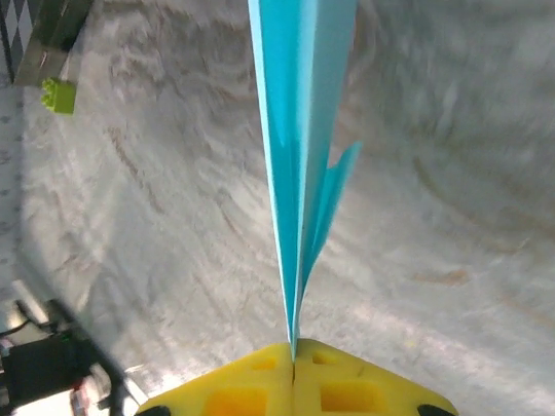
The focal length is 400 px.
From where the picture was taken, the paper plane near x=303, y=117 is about 9 cm away.
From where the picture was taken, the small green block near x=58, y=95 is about 43 cm away.
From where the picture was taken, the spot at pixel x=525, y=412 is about 14 cm away.
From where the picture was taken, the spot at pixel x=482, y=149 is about 15 cm away.
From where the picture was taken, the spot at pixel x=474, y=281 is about 15 cm away.
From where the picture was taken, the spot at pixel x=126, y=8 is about 35 cm away.
